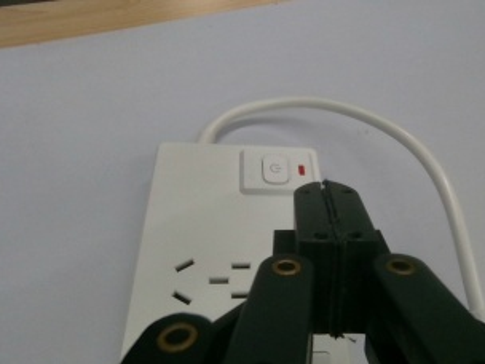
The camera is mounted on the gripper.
Prompt: For grasp planning: is the width of the switch at (273, 163) less than 3.4 cm? (Y/N)
Response: Y

Prompt: For the white power strip at (222, 187) to reach the location of the switch at (273, 163), what distances along the camera's left/right, up/down and forward/back are needed?
Response: 2.4 cm right, 1.2 cm up, 1.0 cm forward

